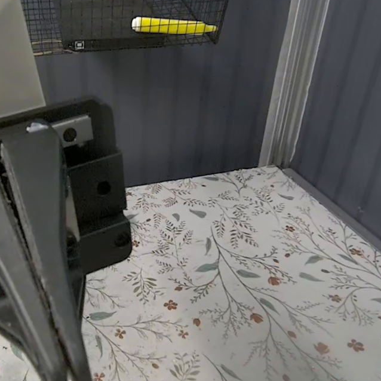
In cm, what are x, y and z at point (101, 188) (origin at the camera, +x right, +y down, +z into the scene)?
(-4.1, -0.1, 17.6)

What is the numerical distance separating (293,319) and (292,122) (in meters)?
0.437

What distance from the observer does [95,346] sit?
458mm

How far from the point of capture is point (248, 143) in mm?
888

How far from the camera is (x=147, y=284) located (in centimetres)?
55.4

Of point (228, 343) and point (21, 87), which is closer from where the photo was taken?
point (21, 87)

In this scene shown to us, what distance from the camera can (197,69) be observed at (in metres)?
0.765

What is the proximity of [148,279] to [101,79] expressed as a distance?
33.7 cm

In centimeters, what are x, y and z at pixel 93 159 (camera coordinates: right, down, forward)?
(-4.3, -1.3, 17.2)

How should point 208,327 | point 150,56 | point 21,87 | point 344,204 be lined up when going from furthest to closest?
point 344,204 > point 150,56 > point 208,327 > point 21,87

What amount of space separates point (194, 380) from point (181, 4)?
1.706 ft

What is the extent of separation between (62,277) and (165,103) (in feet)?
2.246

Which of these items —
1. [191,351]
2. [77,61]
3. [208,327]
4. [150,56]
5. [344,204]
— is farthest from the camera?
[344,204]

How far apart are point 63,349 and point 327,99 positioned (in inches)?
30.52

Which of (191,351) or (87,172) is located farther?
(191,351)

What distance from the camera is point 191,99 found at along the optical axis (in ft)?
2.575

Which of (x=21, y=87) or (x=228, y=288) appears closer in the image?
(x=21, y=87)

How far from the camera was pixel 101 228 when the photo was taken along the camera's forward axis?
0.561ft

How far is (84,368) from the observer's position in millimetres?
92

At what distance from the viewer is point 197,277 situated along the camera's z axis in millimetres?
575

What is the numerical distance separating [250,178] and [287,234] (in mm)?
172

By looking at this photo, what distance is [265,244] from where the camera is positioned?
657 mm

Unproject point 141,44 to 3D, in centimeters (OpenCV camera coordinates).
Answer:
(-7.0, -18.1, 53.9)
